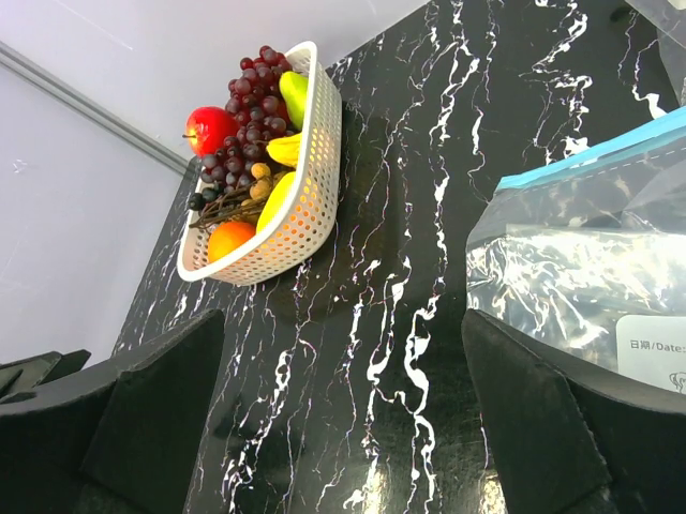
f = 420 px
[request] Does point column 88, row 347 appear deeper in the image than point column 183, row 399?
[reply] Yes.
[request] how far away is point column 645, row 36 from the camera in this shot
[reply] 0.335 m.
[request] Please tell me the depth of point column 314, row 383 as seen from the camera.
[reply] 0.416 m.
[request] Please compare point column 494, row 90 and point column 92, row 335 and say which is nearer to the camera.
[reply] Point column 494, row 90.
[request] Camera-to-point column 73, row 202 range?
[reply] 0.849 m.
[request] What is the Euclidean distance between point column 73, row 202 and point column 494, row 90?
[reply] 0.829 m.
